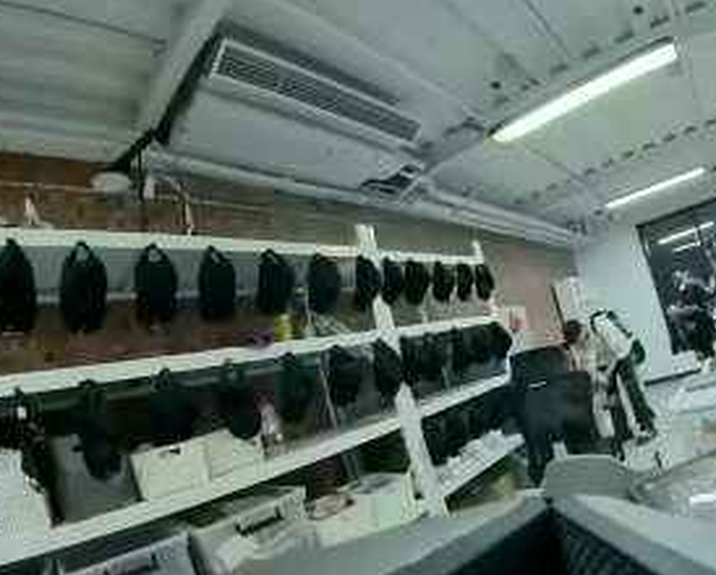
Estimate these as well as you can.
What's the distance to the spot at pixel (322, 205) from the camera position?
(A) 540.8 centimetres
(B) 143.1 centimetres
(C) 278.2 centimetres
(C) 278.2 centimetres
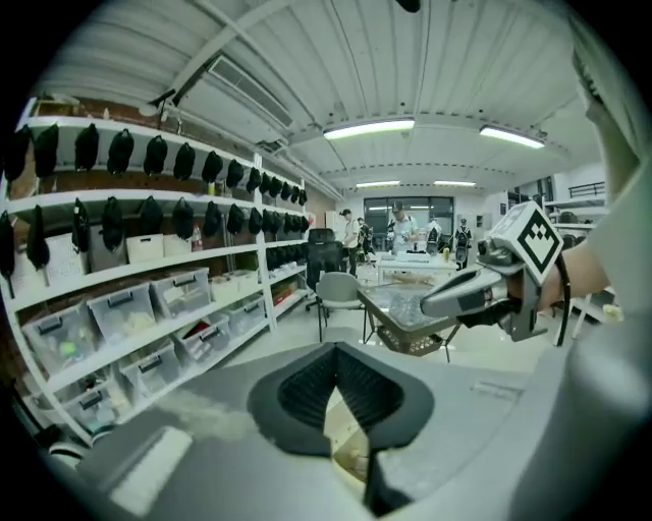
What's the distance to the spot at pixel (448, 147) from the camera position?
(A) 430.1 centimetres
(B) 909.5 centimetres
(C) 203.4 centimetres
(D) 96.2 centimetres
(C) 203.4 centimetres
